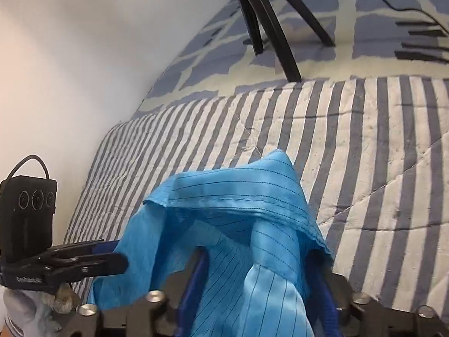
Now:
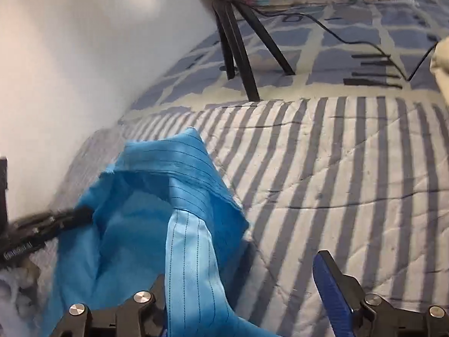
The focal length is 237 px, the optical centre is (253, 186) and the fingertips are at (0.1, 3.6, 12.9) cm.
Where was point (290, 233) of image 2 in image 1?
[366, 263]
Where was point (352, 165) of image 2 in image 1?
[430, 171]
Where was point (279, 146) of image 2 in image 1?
[339, 144]
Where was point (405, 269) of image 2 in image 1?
out of view
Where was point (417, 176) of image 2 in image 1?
out of view
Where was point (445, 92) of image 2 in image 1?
out of view
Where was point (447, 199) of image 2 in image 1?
out of view
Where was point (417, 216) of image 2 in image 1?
out of view
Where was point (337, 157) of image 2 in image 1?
[412, 159]
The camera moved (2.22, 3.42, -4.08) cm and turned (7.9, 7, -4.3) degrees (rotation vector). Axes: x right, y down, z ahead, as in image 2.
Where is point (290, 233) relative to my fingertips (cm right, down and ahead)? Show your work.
Same point in image 1: (366, 263)
Lens distortion: too large to triangulate
Depth by eye: about 16.6 cm
Right of the camera = (x - centre x) * depth / focal length = (290 - 253) * 16.6 / 237 = 2.6 cm
Down from the camera = (y - centre y) * depth / focal length = (233 - 186) * 16.6 / 237 = 3.3 cm
From the fingertips = (right, down, depth) - fingertips = (2.6, 3.3, 16.6) - (0.1, 3.6, 12.9) = (2.5, -0.3, 3.7) cm
Between the fingers? no
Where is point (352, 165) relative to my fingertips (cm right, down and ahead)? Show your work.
Same point in image 1: (430, 171)
Lens distortion: noticeable, but triangulation still works here
With the camera's turn undone = (430, 171) rotated by (-7.9, -7, 4.3) degrees = (389, 215)
Disparity in y = 215 - 165 = 50 px
Pixels from centre = 215 - 186 = 29 px
Depth = (focal length * move down - pixels from centre * move ahead) / disparity = (237 * 3.42 - 29 * (-4.08)) / 50 = (810.54 - (-118.32)) / 50 = 928.86 / 50 = 18.6 cm
Right of the camera: about 8.3 cm
Down from the camera: about -1.8 cm
From the fingertips = (right, down, depth) - fingertips = (8.3, -1.8, 18.6) - (0.1, 3.6, 12.9) = (8.2, -5.4, 5.7) cm
Between the fingers? no
